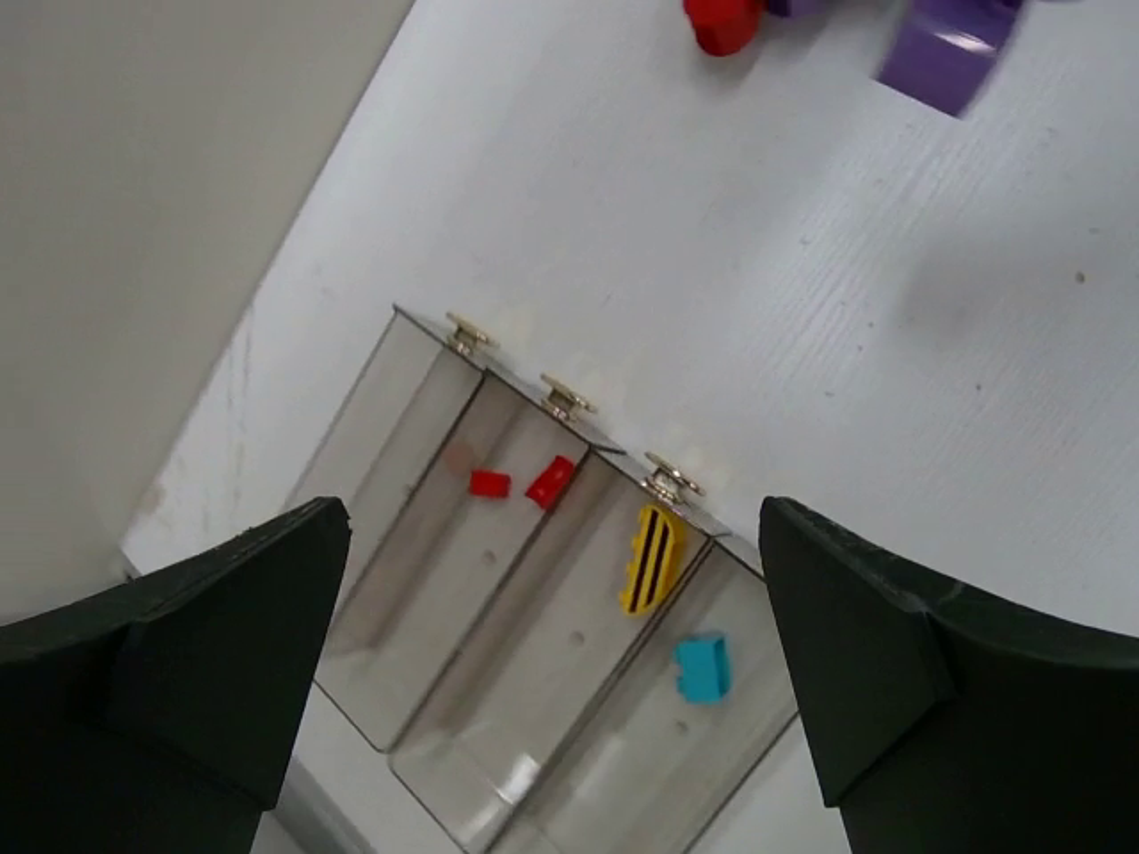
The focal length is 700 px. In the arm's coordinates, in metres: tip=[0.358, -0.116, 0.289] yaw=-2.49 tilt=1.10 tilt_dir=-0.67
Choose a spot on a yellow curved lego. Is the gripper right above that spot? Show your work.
Yellow curved lego: pixel (659, 547)
Spot straight below the gripper: (778, 528)
Error right in the image: about -0.058 m
Error up in the image: about -0.010 m
Image right, in the arm's axes = (cos(yaw), sin(yaw)) = (cos(-2.49), sin(-2.49)) = (-0.795, -0.606)
Image up, in the arm's axes = (-sin(yaw), cos(yaw)) = (0.606, -0.795)
Move = error right * image right + error up * image up = -0.058 * (-0.795, -0.606) + (-0.010) * (0.606, -0.795) = (0.040, 0.043) m
Goal = tip + move = (0.358, -0.116) + (0.040, 0.043) = (0.398, -0.073) m
Distance to move = sqrt(0.040^2 + 0.043^2) = 0.059 m
Lined up (within 0.02 m)? 0.059 >= 0.02, so no
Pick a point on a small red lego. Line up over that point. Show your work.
Small red lego: pixel (552, 481)
Spot straight below the gripper: (778, 528)
Error right in the image: about -0.130 m
Error up in the image: about 0.031 m
Image right, in the arm's axes = (cos(yaw), sin(yaw)) = (cos(-2.49), sin(-2.49)) = (-0.795, -0.606)
Image up, in the arm's axes = (-sin(yaw), cos(yaw)) = (0.606, -0.795)
Move = error right * image right + error up * image up = -0.130 * (-0.795, -0.606) + 0.031 * (0.606, -0.795) = (0.122, 0.054) m
Goal = tip + move = (0.358, -0.116) + (0.122, 0.054) = (0.480, -0.062) m
Distance to move = sqrt(0.122^2 + 0.054^2) = 0.133 m
Lined up before moving (within 0.02 m)? 0.133 >= 0.02, so no
